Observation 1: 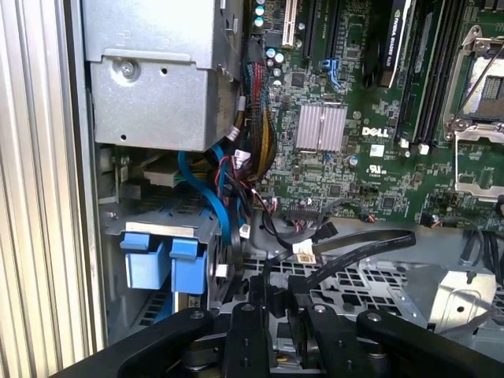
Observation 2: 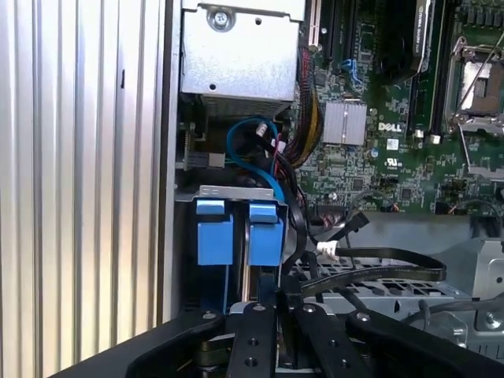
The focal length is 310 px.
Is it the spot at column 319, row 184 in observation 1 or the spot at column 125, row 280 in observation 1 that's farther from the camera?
the spot at column 319, row 184 in observation 1
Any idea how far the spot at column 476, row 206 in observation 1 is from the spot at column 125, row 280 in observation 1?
approx. 34.4 cm
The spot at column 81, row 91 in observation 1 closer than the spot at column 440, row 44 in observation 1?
yes
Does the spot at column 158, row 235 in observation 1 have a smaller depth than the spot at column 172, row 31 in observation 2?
no
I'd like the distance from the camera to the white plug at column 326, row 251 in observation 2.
approx. 31.8 cm
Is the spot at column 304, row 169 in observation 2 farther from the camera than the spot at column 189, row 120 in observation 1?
yes
